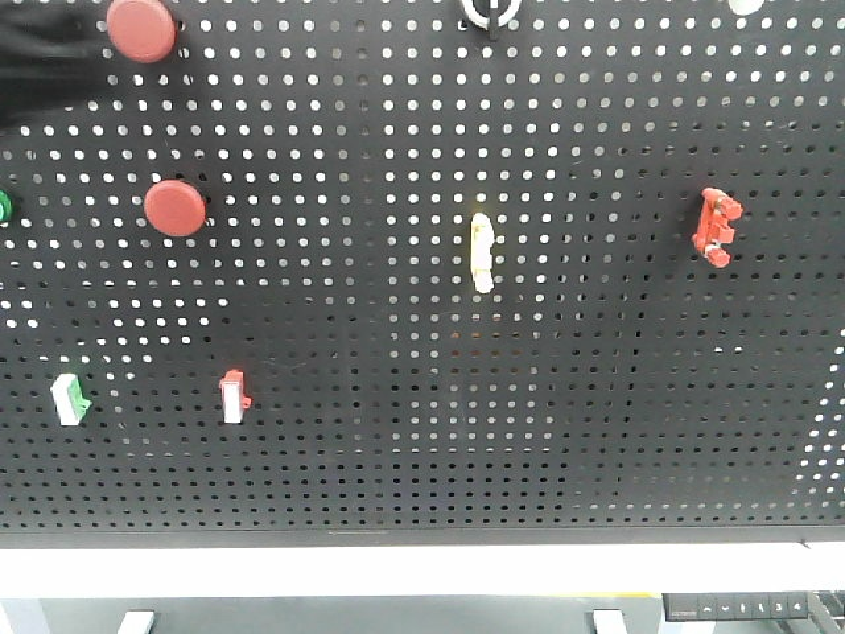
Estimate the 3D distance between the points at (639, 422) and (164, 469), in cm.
40.4
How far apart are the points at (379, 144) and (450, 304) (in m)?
0.13
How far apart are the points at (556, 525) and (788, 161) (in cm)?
35.4
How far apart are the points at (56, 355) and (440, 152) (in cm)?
33.4
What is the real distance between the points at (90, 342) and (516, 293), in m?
0.33
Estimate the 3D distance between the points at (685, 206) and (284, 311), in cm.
30.2
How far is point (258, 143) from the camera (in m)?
0.43
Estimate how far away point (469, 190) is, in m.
0.45
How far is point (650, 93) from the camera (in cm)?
42.7
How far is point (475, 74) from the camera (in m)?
0.42
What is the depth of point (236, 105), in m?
0.42
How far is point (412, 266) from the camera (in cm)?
47.8
